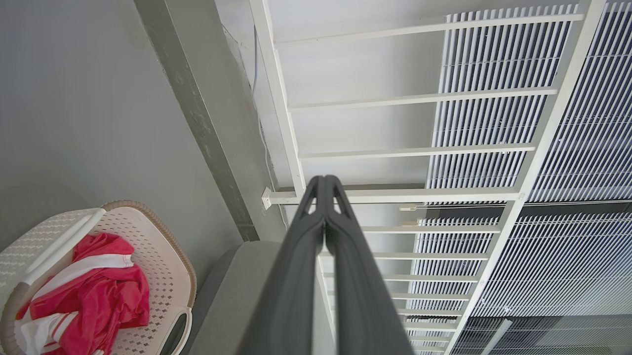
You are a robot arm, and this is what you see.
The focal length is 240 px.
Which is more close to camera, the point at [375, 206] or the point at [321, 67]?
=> The point at [321, 67]
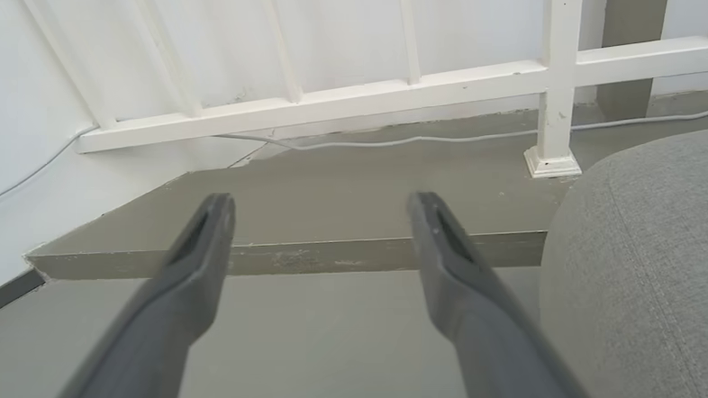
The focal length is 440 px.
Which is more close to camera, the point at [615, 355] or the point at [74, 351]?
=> The point at [615, 355]
